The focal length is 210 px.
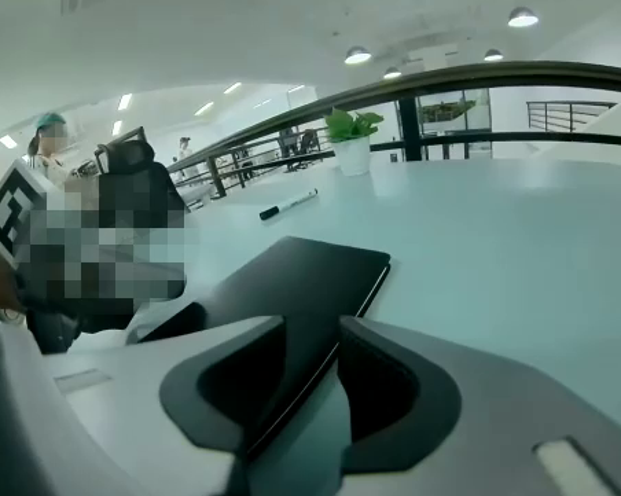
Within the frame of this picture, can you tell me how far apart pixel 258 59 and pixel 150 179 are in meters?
3.424

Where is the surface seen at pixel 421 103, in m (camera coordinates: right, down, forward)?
(3.619, -4.570, 5.257)

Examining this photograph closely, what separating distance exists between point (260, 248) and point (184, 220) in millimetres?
429

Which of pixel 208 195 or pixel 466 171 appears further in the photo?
pixel 208 195

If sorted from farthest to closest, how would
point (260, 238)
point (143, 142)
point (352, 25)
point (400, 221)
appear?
1. point (352, 25)
2. point (143, 142)
3. point (260, 238)
4. point (400, 221)

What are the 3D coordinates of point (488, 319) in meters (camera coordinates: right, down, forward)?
(0.126, 0.055, 0.121)

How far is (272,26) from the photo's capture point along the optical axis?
2425mm

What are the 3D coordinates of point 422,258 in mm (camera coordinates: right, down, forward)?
(113, 13, 197)

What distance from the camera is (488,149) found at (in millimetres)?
5035

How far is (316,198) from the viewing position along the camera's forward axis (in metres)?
0.448

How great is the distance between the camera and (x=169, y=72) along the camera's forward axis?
6.295 feet

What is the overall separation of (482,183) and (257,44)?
419.5cm

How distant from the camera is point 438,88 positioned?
494mm

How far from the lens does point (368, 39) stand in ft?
11.642

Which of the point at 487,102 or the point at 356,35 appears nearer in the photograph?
the point at 356,35

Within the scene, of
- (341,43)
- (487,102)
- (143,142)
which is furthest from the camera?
(487,102)

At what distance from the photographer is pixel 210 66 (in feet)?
7.466

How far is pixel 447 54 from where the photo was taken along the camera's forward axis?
3.290 meters

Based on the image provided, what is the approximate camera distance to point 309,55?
3386 millimetres

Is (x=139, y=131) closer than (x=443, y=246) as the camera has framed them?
No

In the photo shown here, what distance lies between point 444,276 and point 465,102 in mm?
7787

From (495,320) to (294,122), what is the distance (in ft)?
3.244

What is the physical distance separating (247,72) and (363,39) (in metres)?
3.288
